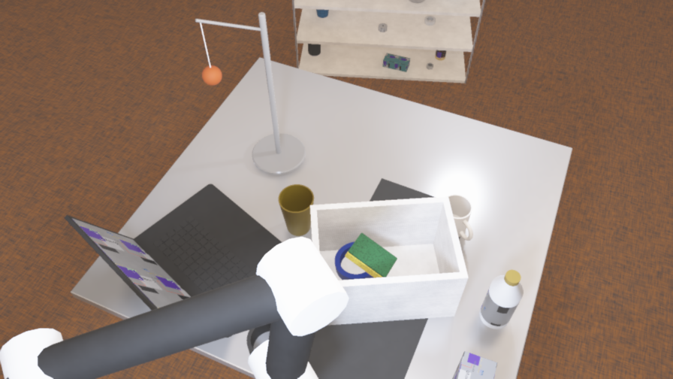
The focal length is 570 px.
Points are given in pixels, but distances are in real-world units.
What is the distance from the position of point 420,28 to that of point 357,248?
1831mm

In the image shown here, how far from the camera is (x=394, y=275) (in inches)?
51.46

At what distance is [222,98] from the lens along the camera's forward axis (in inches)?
109.22

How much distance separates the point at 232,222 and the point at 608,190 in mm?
1746

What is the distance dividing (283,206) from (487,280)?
1.649 feet

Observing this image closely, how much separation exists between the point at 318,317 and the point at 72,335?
1.601 metres

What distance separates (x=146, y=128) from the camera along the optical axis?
2.653m

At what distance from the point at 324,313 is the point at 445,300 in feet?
1.627

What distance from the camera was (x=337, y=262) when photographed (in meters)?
1.268

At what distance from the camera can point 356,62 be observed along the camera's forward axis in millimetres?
2919

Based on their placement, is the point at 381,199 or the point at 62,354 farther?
the point at 381,199

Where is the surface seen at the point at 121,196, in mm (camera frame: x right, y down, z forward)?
(-910, 30, 2406)

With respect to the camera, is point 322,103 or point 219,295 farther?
point 322,103

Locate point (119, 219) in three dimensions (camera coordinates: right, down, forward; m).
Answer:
(-0.889, 0.122, 2.334)

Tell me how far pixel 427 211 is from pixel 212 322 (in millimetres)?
619

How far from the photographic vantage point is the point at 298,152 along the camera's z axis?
5.015 ft

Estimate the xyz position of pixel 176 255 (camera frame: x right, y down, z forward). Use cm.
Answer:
(-37.6, 15.4, 133.3)

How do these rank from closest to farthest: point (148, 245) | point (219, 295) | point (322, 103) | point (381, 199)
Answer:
1. point (219, 295)
2. point (148, 245)
3. point (381, 199)
4. point (322, 103)

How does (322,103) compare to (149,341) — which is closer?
(149,341)

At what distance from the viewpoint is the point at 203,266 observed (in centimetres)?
131.3

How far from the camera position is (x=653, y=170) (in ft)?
8.162

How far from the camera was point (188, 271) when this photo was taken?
51.36 inches

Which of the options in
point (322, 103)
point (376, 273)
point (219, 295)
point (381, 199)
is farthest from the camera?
point (322, 103)
